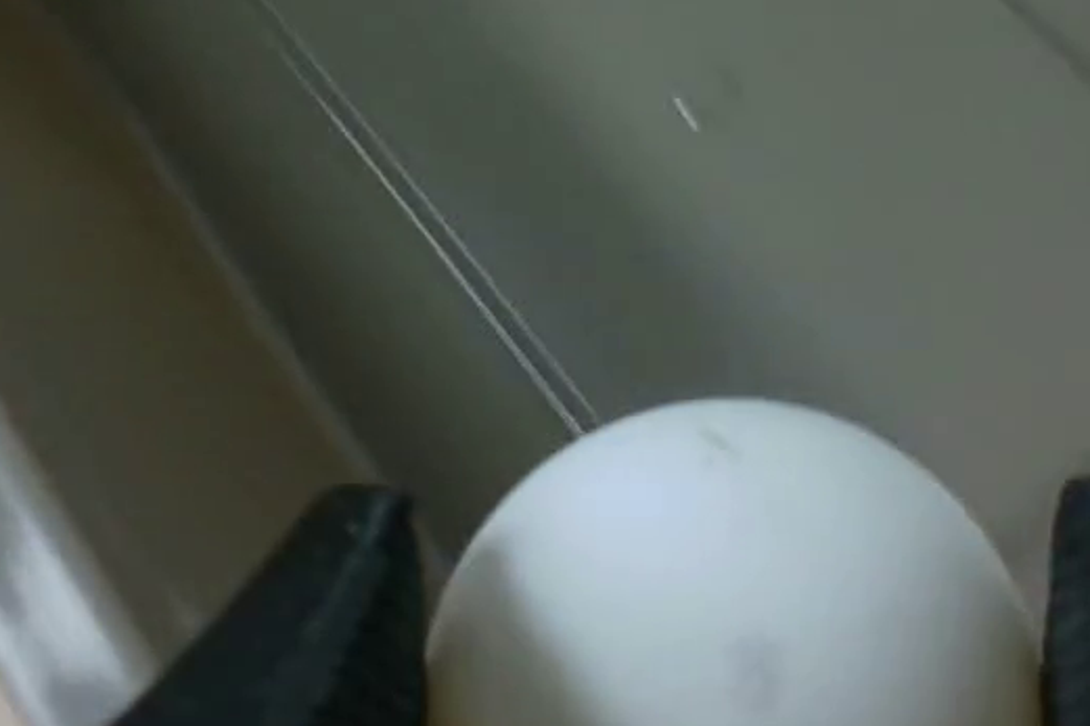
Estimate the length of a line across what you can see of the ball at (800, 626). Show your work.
Real size ≈ 3.6 cm
Edge pixels: (434, 626), (1032, 626)
Apparent size = 1032 - 434 = 598 px
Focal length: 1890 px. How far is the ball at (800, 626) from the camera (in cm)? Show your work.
Depth = focal length × real size / apparent size = 1890 × 3.6 / 598 = 11.4 cm
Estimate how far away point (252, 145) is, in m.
0.324
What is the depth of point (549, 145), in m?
0.314
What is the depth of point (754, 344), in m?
0.293
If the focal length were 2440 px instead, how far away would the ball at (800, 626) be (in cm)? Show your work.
Depth = focal length × real size / apparent size = 2440 × 3.6 / 598 = 14.7 cm
